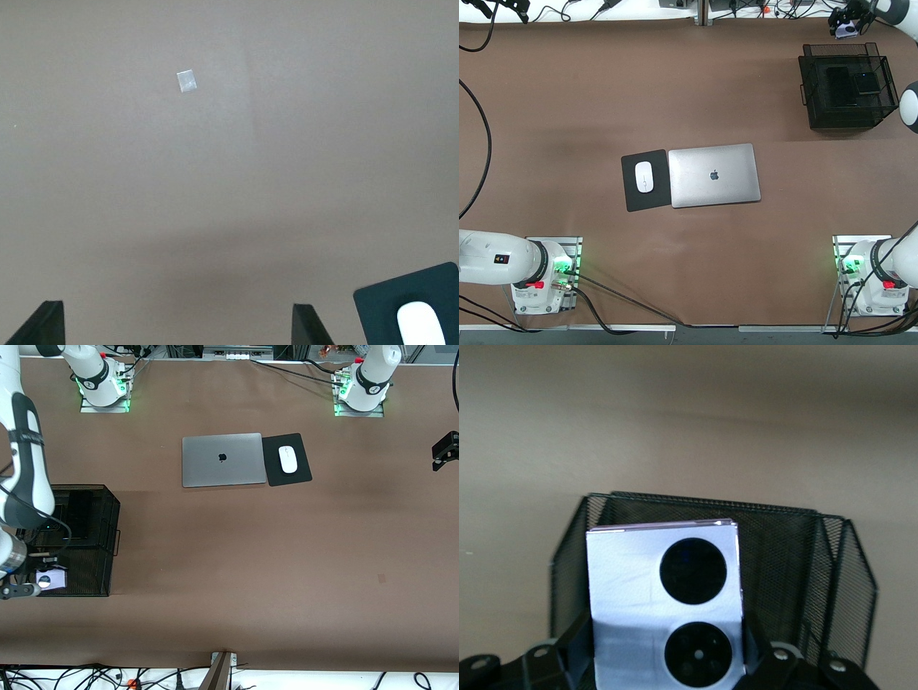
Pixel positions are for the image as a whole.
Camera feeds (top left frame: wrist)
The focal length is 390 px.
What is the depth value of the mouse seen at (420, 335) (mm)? 596 mm
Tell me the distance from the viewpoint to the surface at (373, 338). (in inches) 24.1 in
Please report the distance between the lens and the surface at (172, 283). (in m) 0.605 m
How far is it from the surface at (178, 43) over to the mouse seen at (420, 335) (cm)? 56.6 cm
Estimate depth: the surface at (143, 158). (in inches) 23.2 in
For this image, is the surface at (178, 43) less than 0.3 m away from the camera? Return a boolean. false
